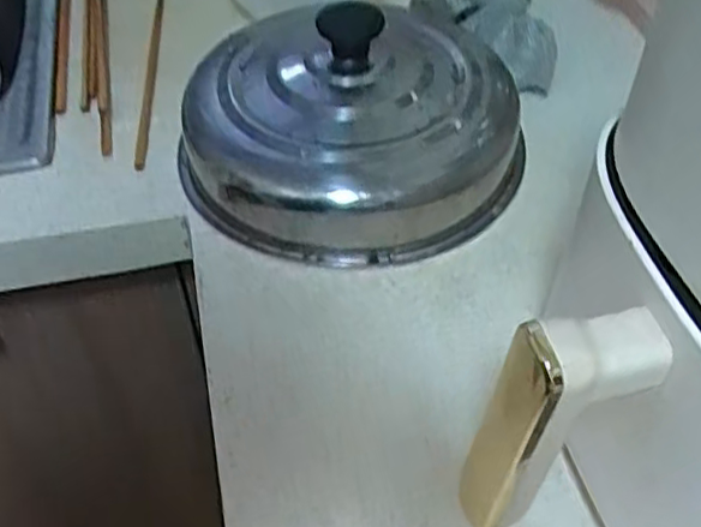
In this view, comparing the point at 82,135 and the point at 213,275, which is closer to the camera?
the point at 213,275

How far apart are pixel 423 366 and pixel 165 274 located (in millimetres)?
253

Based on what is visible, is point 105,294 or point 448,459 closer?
point 448,459

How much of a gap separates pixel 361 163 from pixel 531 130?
0.545ft

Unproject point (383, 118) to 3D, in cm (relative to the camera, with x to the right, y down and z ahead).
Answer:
(2.3, -10.2, 55.8)

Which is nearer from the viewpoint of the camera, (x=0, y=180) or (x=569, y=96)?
(x=0, y=180)

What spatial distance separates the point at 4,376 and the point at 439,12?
53.4cm

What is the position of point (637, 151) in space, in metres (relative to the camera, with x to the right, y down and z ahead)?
(0.121, -0.047, 0.333)

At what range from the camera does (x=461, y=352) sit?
48.8 cm

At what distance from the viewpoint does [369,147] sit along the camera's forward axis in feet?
1.812

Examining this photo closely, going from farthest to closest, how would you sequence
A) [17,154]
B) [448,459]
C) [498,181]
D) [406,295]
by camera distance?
[17,154]
[498,181]
[406,295]
[448,459]

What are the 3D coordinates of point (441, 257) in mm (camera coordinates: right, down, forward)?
(63, -4, 552)

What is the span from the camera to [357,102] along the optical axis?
1.845ft

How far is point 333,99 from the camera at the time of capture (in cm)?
57.3

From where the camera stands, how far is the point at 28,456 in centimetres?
81.8

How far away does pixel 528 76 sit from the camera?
0.702m

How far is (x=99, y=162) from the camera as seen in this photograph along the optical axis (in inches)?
25.30

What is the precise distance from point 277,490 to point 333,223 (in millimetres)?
183

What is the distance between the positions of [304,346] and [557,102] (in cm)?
33.3

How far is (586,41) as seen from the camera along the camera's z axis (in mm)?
726

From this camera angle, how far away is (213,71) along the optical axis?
0.618 metres

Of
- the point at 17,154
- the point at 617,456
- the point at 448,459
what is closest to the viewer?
the point at 617,456

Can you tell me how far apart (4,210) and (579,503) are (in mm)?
456
